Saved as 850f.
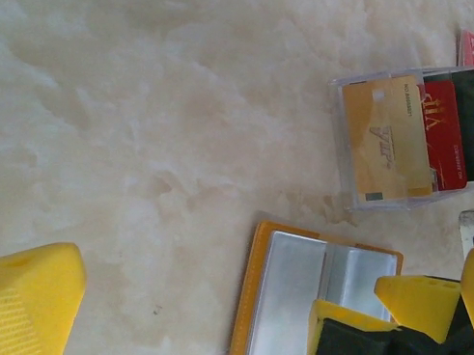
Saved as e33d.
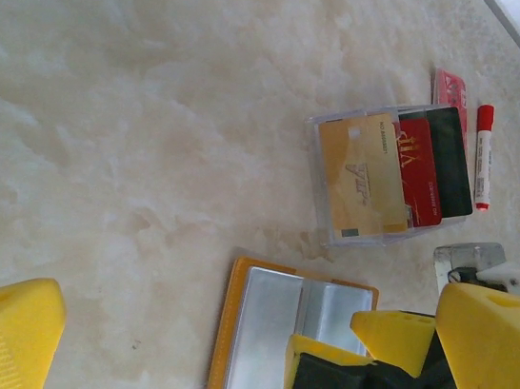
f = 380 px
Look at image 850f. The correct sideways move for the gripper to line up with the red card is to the right.
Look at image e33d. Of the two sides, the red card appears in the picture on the right.
